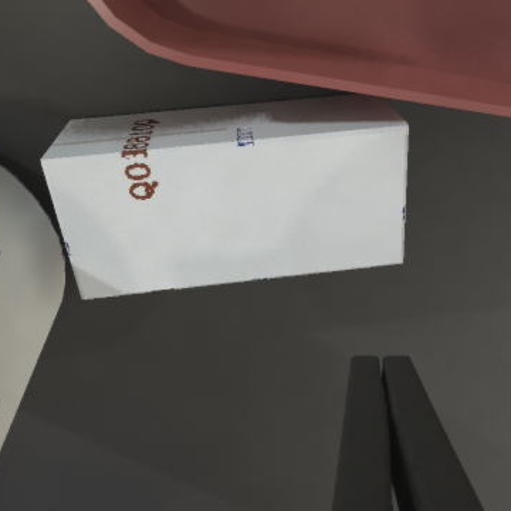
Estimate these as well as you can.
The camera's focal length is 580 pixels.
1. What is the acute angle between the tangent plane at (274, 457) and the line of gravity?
90 degrees
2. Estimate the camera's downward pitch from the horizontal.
60 degrees
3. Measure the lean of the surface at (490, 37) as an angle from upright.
90 degrees
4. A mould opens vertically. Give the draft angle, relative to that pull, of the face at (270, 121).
0 degrees
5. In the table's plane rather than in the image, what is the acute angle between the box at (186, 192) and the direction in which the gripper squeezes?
2 degrees
